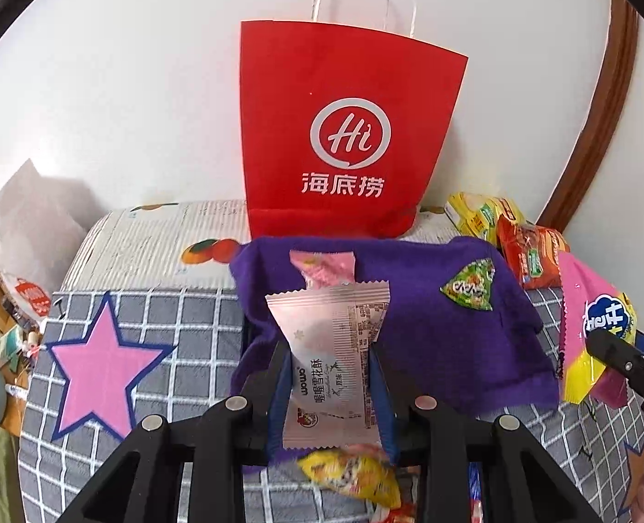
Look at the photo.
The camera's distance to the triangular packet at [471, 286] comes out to 30.7cm.
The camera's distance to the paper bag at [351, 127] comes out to 26.8cm.
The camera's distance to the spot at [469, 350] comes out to 28.0cm.
